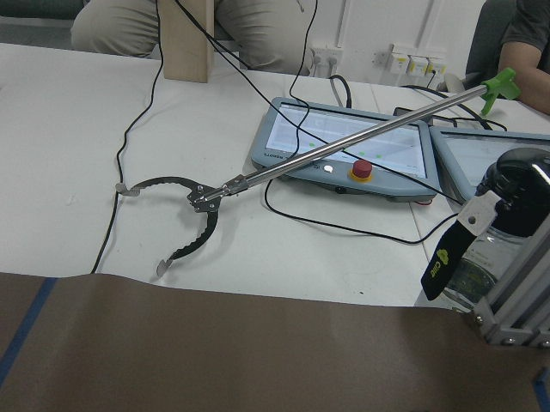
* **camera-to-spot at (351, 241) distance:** 561mm
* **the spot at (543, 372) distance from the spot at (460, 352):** 68mm
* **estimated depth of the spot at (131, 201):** 576mm
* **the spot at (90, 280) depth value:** 342mm
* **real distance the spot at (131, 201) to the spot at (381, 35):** 1824mm
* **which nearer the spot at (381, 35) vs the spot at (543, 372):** the spot at (543, 372)
